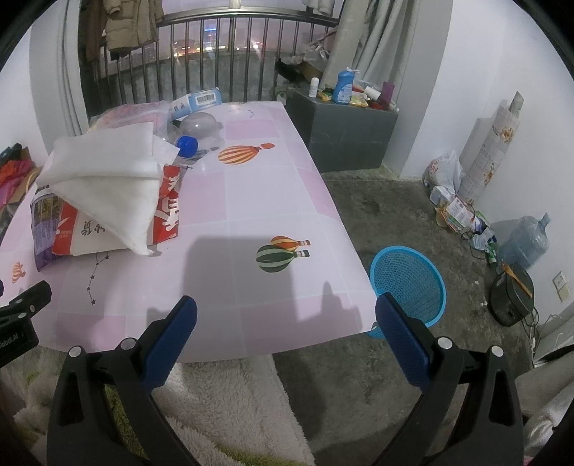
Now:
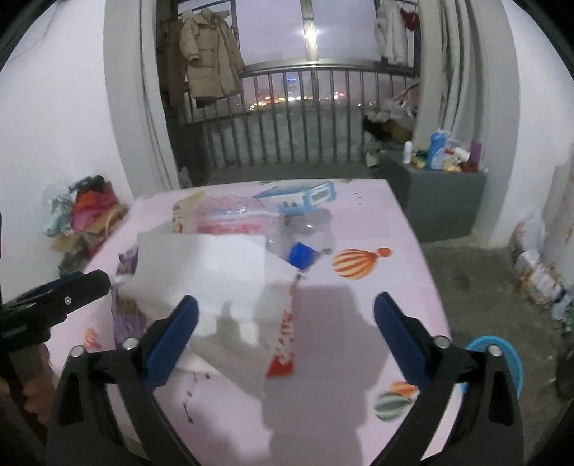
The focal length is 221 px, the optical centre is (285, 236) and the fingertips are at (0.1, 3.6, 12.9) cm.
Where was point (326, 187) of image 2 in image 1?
[212, 92]
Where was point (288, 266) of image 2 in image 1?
[172, 147]
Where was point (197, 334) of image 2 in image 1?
[93, 197]
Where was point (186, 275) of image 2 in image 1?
[86, 153]
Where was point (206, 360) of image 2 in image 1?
[99, 218]
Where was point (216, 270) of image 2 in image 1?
[110, 148]
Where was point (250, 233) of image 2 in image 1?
[141, 123]
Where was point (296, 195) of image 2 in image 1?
[183, 98]
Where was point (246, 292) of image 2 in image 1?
[133, 160]
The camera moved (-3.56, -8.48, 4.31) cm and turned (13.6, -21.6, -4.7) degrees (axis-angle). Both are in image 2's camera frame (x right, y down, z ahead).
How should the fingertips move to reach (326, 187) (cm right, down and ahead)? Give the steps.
Match in image 1: (212, 92)
Lens distortion: too large to triangulate
Estimated depth ≈ 29.6 cm
Right of the camera ≈ 5.6 cm
Down from the camera ≈ -6.8 cm
Offset = (right, down, depth) − fingertips = (5.6, -6.8, 29.6) − (0.1, 3.6, 12.9) = (5.5, -10.4, 16.7) cm
Between the fingers? no
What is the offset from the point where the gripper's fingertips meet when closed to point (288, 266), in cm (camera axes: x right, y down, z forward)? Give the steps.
Match in image 1: (172, 147)
Lens distortion: too large to triangulate
Estimated depth ≈ 22.6 cm
Right of the camera = (x − centre x) × depth / focal length = (288 − 285) × 22.6 / 221 = 0.3 cm
Down from the camera = (y − centre y) × depth / focal length = (266 − 236) × 22.6 / 221 = 3.1 cm
Offset = (right, down, depth) − fingertips = (0.3, 3.1, 22.6) − (0.1, 3.6, 12.9) = (0.2, -0.5, 9.7) cm
Between the fingers? no
